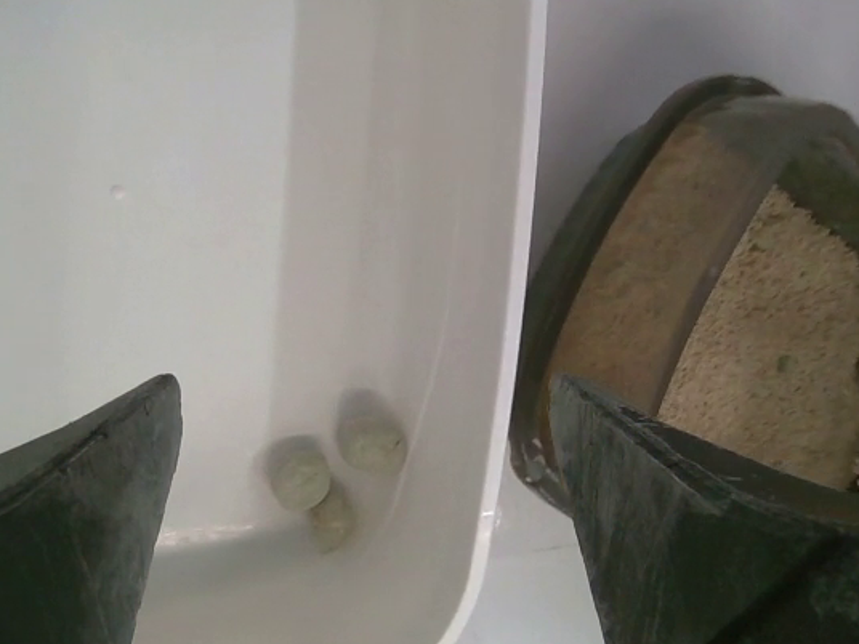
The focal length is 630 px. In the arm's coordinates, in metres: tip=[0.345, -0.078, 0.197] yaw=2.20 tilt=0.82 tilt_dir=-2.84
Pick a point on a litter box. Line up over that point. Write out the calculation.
Litter box: pixel (770, 140)
Where the gripper would land: (253, 313)
Error right in the picture ≈ 0.225 m
Error up in the picture ≈ 0.081 m
Picture right, in the arm's axes = (cos(yaw), sin(yaw)) = (cos(2.20), sin(2.20)) = (-0.589, 0.808)
Picture up, in the arm's axes = (-sin(yaw), cos(yaw)) = (-0.808, -0.589)
Move = error right · picture right + error up · picture up = 0.225 · (-0.589, 0.808) + 0.081 · (-0.808, -0.589) = (-0.198, 0.134) m
Goal = tip + move = (0.345, -0.078) + (-0.198, 0.134) = (0.147, 0.056) m
Distance to move = √((-0.198)² + 0.134²) = 0.239 m
Lined up before moving (within 0.02 m)? 0.239 ≥ 0.02, so no
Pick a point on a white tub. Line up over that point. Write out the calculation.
White tub: pixel (220, 159)
Where the gripper would land: (253, 313)
Error right in the picture ≈ -0.015 m
Error up in the picture ≈ 0.076 m
Picture right, in the arm's axes = (cos(yaw), sin(yaw)) = (cos(2.20), sin(2.20)) = (-0.589, 0.808)
Picture up, in the arm's axes = (-sin(yaw), cos(yaw)) = (-0.808, -0.589)
Move = error right · picture right + error up · picture up = -0.015 · (-0.589, 0.808) + 0.076 · (-0.808, -0.589) = (-0.053, -0.057) m
Goal = tip + move = (0.345, -0.078) + (-0.053, -0.057) = (0.292, -0.135) m
Distance to move = √((-0.053)² + (-0.057)²) = 0.078 m
Lined up before moving (within 0.02 m)? 0.078 ≥ 0.02, so no
